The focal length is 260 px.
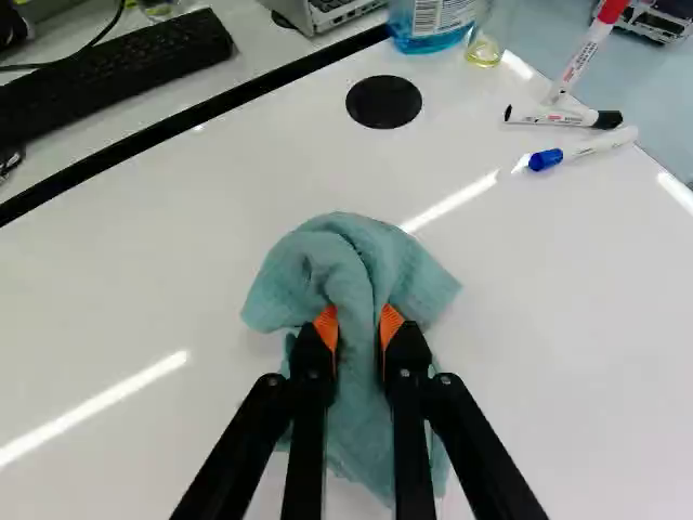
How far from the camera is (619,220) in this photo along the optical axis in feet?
0.797

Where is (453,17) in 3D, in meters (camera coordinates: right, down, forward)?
(0.116, -0.301, 0.302)

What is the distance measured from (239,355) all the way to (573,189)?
0.352 meters

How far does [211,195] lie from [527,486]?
1.032 feet

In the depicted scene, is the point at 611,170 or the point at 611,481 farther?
the point at 611,170

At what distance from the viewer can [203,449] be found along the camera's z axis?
0.189m

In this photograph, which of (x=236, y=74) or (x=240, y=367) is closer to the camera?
(x=240, y=367)

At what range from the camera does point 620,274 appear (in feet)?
0.736

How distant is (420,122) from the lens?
295 millimetres

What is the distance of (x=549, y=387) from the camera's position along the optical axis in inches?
7.73

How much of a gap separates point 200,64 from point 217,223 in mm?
235

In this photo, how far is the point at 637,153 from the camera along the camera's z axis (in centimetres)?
27.0

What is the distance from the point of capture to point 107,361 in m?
0.213

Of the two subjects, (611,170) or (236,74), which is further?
(236,74)

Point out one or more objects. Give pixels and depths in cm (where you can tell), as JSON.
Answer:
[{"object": "crumpled blue-green cloth towel", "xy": [353, 254], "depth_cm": 15.4}, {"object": "round black disc", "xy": [383, 101], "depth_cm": 30.6}, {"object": "blue cap", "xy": [546, 159], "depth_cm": 25.1}, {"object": "red cap", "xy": [612, 11]}]

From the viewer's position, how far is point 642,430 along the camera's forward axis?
18.3cm

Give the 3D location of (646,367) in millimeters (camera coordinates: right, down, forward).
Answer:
(231, 78, 197)

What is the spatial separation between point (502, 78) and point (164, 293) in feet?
1.470
